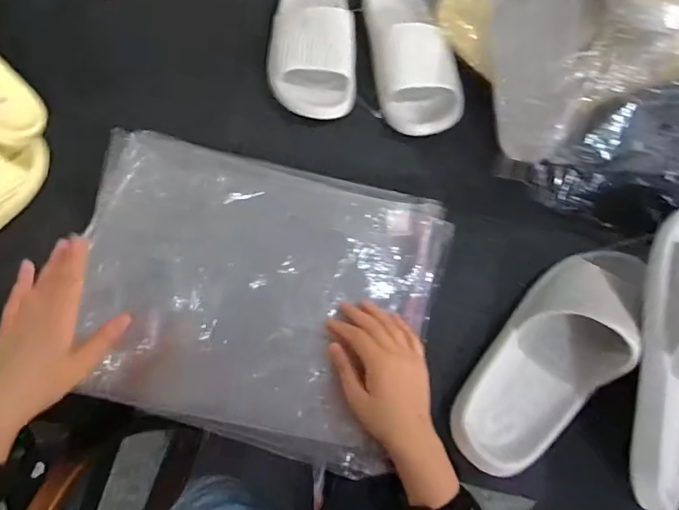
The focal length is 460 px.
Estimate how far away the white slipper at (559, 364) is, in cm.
46.5
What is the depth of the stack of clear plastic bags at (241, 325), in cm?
49.9
